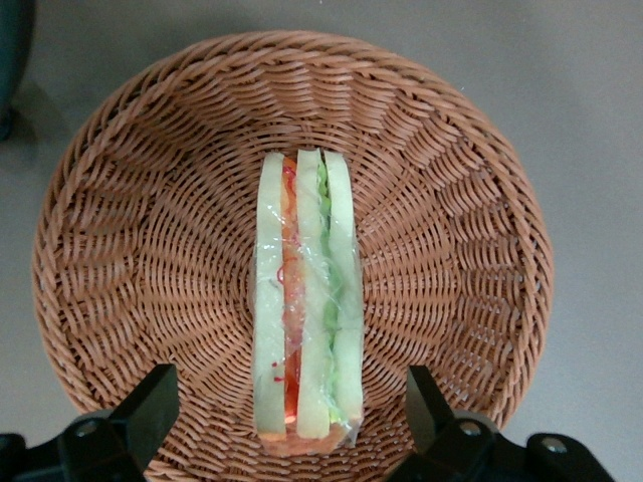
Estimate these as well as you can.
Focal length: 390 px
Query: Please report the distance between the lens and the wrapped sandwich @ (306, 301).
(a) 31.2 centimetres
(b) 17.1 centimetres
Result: (b)
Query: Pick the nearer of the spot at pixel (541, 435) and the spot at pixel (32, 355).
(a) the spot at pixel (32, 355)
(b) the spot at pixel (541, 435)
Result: (b)
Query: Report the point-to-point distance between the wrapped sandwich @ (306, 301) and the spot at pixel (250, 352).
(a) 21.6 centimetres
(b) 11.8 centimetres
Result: (b)
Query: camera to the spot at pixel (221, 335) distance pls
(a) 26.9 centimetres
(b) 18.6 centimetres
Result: (a)
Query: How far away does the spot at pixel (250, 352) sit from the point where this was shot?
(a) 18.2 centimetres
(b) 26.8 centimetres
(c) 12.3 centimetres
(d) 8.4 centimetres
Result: (b)
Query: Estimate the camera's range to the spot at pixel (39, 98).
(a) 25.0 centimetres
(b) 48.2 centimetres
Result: (a)
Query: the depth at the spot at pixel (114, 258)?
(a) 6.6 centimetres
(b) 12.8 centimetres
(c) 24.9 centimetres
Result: (c)
